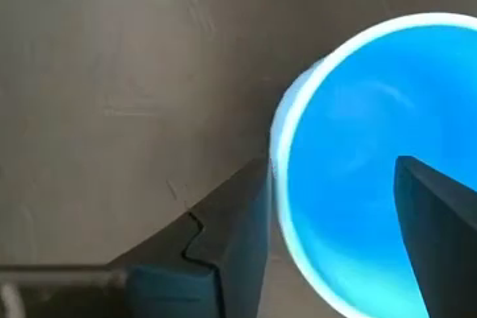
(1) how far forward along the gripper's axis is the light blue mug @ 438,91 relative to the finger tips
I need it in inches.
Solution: 2.6
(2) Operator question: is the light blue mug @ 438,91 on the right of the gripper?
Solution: Yes.
